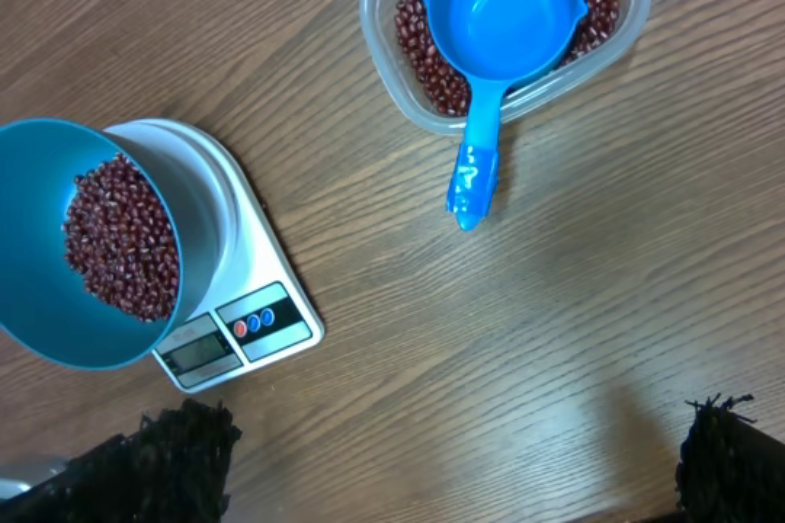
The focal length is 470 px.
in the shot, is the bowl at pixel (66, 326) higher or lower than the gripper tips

In the shot, the bowl at pixel (66, 326) appears higher than the gripper tips.

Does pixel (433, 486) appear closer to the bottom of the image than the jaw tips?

Yes.

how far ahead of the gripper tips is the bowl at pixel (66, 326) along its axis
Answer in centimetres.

Close to 21.9 cm.

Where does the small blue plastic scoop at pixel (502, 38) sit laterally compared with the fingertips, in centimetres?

I'd say 2.5 cm to the right.

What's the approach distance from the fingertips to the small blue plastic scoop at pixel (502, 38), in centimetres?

Around 26.1 cm forward.

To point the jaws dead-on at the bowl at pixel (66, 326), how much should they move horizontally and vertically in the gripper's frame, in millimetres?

It's 293 mm to the left and 117 mm down.

